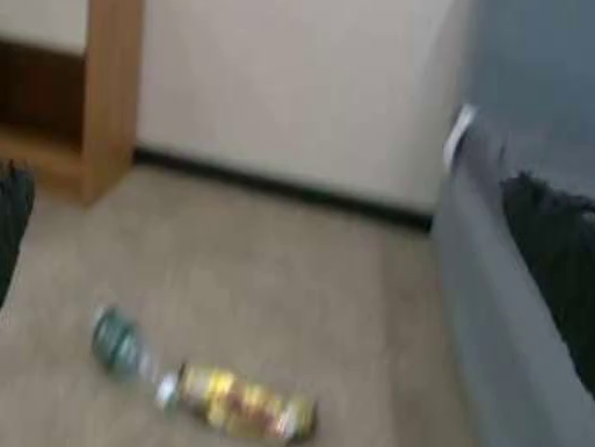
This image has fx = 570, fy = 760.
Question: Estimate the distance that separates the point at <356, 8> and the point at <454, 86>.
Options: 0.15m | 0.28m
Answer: 0.28m

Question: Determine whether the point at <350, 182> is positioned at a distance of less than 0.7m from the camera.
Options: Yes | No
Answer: No

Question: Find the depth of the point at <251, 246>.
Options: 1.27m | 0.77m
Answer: 1.27m

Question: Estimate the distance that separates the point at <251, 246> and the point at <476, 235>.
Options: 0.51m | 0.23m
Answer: 0.51m

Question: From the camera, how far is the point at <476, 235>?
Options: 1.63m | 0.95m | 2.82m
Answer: 0.95m

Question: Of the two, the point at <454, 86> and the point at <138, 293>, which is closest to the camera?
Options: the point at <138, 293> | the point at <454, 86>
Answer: the point at <138, 293>

